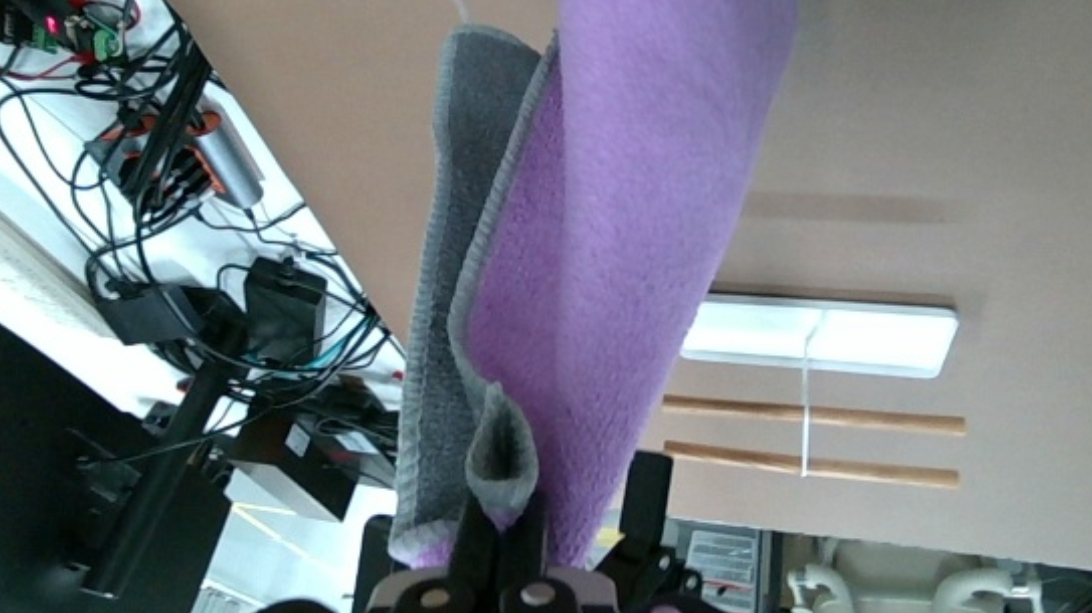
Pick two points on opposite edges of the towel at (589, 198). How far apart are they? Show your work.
Actual size ≈ 5.7 cm
Edges: (494, 170), (727, 241)
Size in the image = √((727 - 494)² + (241 - 170)²) = 244 px
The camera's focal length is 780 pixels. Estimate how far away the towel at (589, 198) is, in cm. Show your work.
Depth = focal length · actual size / size in the image = 780 · 5.7 / 244 = 18.2 cm
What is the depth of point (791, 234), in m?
0.61
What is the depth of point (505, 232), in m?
0.18
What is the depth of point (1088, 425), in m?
0.75
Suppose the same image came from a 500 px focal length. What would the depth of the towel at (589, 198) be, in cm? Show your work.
Depth = focal length · actual size / size in the image = 500 · 5.7 / 244 = 11.7 cm
